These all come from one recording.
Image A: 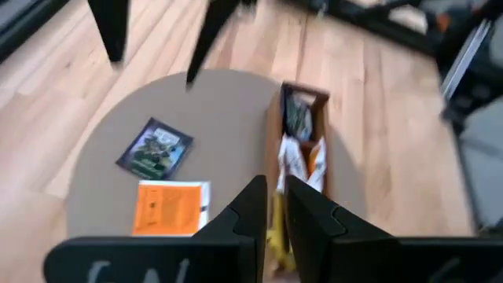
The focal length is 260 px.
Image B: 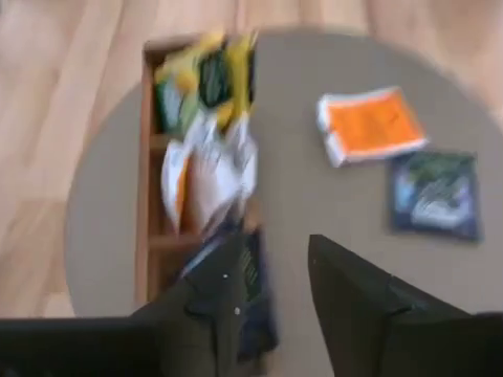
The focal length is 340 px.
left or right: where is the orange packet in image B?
right

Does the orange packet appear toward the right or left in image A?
left

